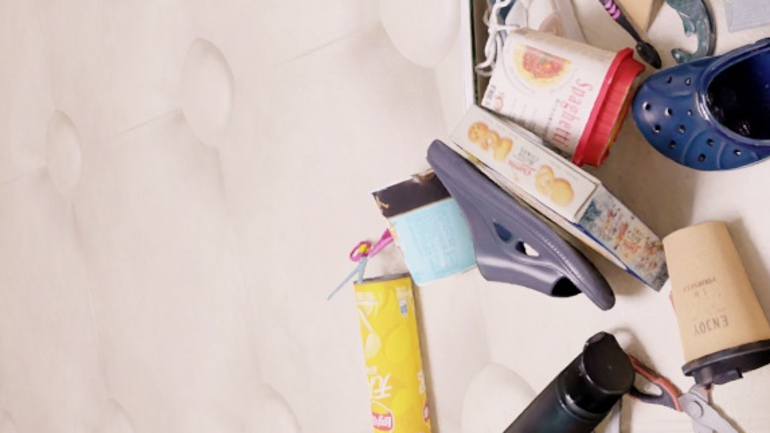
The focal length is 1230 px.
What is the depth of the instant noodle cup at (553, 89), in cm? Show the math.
Edge pixels: (494, 62), (625, 116)
True span parallel to the image plane ≈ 13.3 cm
Span in the image = √((625 − 494)² + (116 − 62)²) = 142 px
Depth = focal length × true span ÷ span in the image = 1230 × 13.3 ÷ 142 = 115.2 cm
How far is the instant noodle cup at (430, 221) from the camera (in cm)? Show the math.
Edge pixels: (406, 179), (452, 276)
True span parallel to the image plane ≈ 11.8 cm
Span in the image = √((452 − 406)² + (276 − 179)²) = 107 px
Depth = focal length × true span ÷ span in the image = 1230 × 11.8 ÷ 107 = 135.6 cm
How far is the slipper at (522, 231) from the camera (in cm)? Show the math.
Edge pixels: (426, 153), (613, 306)
True span parallel to the image plane ≈ 24.4 cm
Span in the image = √((613 − 426)² + (306 − 153)²) = 242 px
Depth = focal length × true span ÷ span in the image = 1230 × 24.4 ÷ 242 = 124.0 cm
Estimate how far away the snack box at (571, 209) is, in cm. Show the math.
Edge pixels: (458, 123), (668, 273)
True span parallel to the image plane ≈ 24.4 cm
Span in the image = √((668 − 458)² + (273 − 123)²) = 258 px
Depth = focal length × true span ÷ span in the image = 1230 × 24.4 ÷ 258 = 116.3 cm
